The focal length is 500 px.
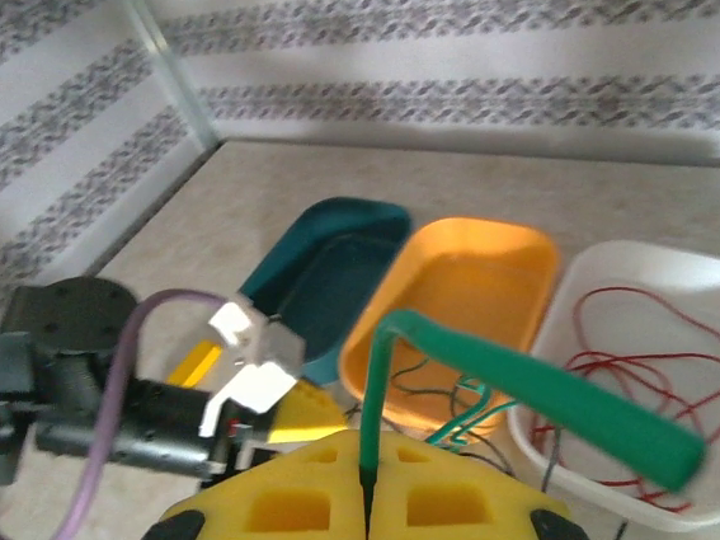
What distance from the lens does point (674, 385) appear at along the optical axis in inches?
17.25

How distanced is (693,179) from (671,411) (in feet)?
1.041

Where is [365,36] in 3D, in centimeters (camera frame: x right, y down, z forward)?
(0.7, -33.8, 71.9)

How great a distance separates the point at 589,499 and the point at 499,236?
10.75 inches

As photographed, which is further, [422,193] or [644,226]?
[422,193]

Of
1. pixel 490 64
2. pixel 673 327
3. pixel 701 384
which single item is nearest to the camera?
pixel 701 384

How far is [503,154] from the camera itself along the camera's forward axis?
0.754 m

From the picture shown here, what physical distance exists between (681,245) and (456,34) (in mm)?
378

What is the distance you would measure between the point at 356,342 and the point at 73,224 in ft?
2.000

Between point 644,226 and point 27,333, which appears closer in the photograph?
point 27,333

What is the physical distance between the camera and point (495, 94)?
693mm

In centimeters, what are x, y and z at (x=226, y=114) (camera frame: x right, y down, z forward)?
(-26.4, -30.7, 98.5)

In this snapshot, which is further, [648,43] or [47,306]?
[648,43]

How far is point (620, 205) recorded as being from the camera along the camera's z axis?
60.2 cm

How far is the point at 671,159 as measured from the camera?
0.643 m

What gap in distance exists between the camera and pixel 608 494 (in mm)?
344

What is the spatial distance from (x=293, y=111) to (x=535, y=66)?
16.85 inches

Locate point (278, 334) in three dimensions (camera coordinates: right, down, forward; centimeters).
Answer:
(-5.0, 4.0, 30.7)

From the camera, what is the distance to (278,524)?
0.072 metres

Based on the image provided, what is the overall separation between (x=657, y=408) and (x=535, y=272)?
0.180 meters

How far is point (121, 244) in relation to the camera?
0.895 metres

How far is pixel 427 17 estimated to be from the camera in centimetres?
65.6

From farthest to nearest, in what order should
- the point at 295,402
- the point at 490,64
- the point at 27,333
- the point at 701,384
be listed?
1. the point at 490,64
2. the point at 701,384
3. the point at 295,402
4. the point at 27,333
